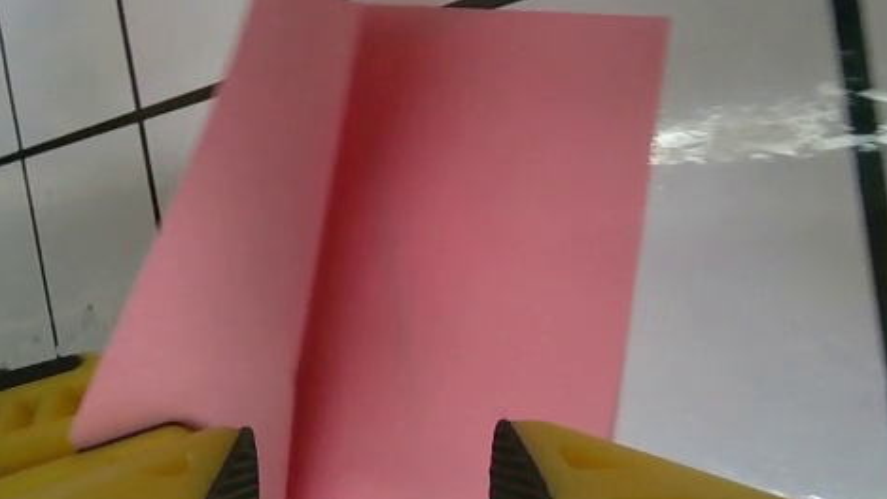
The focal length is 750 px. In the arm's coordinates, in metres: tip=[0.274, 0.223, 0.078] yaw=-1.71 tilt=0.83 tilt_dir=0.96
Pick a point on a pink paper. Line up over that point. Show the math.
Pink paper: pixel (390, 265)
Going straight down, the gripper lands at: (619, 334)
Error right in the picture ~ -0.057 m
Error up in the picture ~ 0.005 m
Picture right, in the arm's axes = (cos(yaw), sin(yaw)) = (cos(-1.71), sin(-1.71)) = (-0.139, -0.990)
Picture up, in the arm's axes = (-sin(yaw), cos(yaw)) = (0.990, -0.139)
Move = error right * picture right + error up * picture up = -0.057 * (-0.139, -0.990) + 0.005 * (0.990, -0.139) = (0.013, 0.056) m
Target = tip + move = (0.274, 0.223) + (0.013, 0.056) = (0.287, 0.279) m
Distance to move = sqrt(0.013**2 + 0.056**2) = 0.057 m
Already lined up (within 0.02 m)? 0.057 >= 0.02, so no
